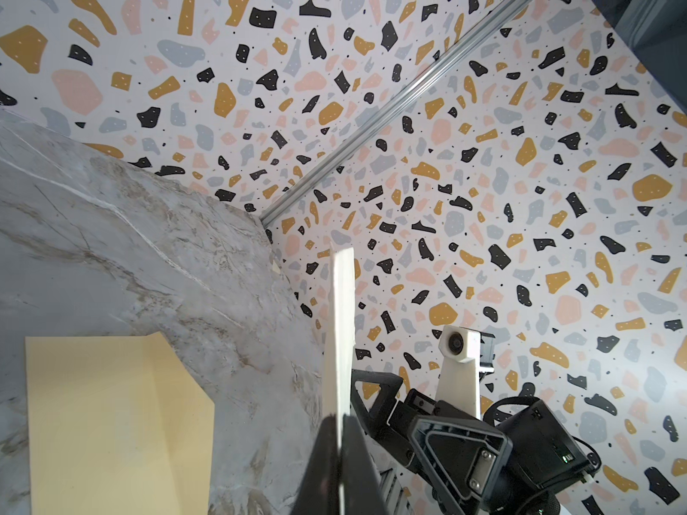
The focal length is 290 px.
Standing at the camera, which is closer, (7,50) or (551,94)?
(7,50)

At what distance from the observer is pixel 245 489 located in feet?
1.168

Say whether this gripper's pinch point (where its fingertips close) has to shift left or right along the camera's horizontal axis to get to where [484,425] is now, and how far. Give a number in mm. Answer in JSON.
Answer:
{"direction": "right", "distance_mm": 113}

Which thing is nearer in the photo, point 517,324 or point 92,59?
point 92,59

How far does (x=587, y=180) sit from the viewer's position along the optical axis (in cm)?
66.1

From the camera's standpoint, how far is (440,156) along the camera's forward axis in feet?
2.493

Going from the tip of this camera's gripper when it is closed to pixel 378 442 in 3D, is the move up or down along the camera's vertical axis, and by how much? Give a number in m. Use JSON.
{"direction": "down", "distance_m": 0.125}

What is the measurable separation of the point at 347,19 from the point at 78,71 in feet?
1.413

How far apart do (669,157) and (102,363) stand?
41.24 inches

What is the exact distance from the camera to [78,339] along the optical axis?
11.77 inches

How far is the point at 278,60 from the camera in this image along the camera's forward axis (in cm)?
54.3

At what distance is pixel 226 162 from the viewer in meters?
0.662

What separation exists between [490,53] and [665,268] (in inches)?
23.44

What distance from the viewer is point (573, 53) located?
688 mm

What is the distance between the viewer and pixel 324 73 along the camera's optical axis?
612 millimetres

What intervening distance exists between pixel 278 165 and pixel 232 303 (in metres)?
0.377

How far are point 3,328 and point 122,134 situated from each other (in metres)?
0.359

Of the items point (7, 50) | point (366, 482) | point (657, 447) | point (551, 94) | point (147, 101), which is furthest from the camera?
point (551, 94)

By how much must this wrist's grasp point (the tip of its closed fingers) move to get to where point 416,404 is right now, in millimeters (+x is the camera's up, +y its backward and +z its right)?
(-94, -214, 80)

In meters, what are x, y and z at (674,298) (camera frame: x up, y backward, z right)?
(-0.079, -0.589, 0.679)

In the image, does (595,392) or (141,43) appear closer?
(141,43)

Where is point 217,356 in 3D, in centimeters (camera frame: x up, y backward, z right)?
(-14.5, -44.0, -19.5)

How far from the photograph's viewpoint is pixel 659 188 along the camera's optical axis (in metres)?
0.622

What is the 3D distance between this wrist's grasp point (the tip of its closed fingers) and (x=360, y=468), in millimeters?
26

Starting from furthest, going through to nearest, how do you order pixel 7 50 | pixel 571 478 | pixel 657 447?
pixel 657 447
pixel 7 50
pixel 571 478

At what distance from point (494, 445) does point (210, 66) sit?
2.008 ft

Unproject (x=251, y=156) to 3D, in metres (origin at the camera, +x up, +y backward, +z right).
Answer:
(0.220, -0.686, -0.216)
